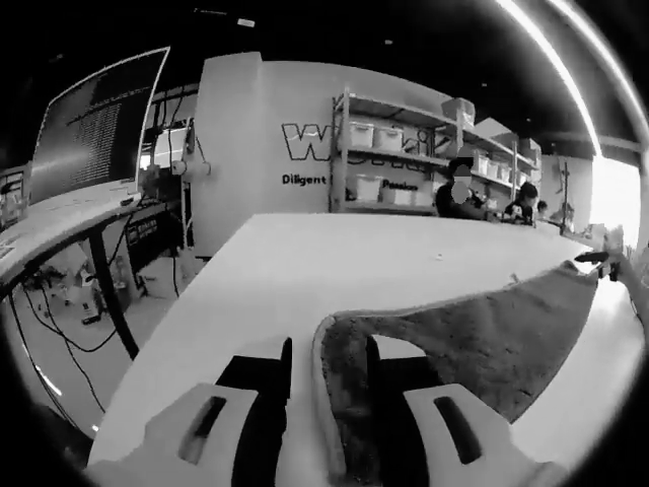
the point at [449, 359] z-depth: 0.14 meters
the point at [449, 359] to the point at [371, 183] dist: 2.24 meters
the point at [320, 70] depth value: 2.12 meters
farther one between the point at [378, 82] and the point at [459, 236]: the point at [378, 82]
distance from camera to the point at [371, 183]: 2.23 meters
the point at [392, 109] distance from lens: 2.03 meters
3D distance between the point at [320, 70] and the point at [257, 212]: 2.05 meters
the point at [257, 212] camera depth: 2.46 meters
